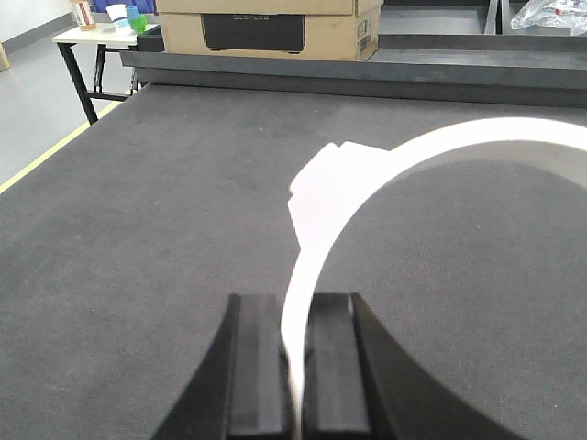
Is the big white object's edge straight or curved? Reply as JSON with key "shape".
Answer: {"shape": "curved"}
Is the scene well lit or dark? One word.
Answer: Lit
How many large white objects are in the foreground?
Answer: Just one
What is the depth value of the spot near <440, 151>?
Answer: about 11.0 centimetres
